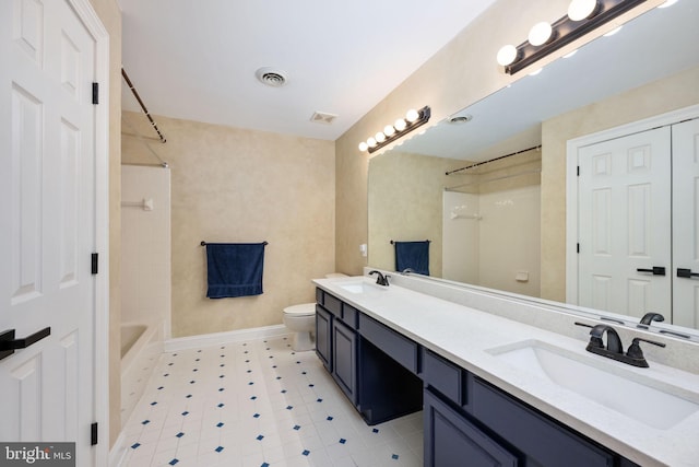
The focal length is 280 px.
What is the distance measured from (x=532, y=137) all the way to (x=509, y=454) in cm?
130

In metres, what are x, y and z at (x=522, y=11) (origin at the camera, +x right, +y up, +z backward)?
(0.84, 1.08, -1.37)

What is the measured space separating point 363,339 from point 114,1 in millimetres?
2290

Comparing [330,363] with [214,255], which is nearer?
[330,363]

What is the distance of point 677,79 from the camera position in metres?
0.90

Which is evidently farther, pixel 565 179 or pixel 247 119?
pixel 247 119

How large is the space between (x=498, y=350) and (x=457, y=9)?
1.74 meters

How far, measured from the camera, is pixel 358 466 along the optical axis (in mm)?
1451

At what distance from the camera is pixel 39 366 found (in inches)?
36.8

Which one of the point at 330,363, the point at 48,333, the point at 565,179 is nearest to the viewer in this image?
the point at 48,333

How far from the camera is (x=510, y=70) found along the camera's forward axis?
1425 mm

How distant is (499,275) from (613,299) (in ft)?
1.62

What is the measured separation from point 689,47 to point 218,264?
3389mm

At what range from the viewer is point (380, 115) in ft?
8.50

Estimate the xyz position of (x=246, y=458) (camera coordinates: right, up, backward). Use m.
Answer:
(-0.55, -1.20, -1.50)

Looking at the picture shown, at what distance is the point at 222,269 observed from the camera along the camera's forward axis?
3.03 m

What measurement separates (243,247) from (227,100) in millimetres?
1467

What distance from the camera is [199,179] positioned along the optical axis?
9.82ft

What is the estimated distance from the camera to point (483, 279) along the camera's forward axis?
163 cm

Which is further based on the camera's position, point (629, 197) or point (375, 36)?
point (375, 36)

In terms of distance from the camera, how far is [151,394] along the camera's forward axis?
2.13m

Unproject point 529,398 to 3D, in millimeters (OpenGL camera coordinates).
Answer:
(475, -436, -743)

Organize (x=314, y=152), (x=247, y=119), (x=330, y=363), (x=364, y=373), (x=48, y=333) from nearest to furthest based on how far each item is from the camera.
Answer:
(x=48, y=333), (x=364, y=373), (x=330, y=363), (x=247, y=119), (x=314, y=152)
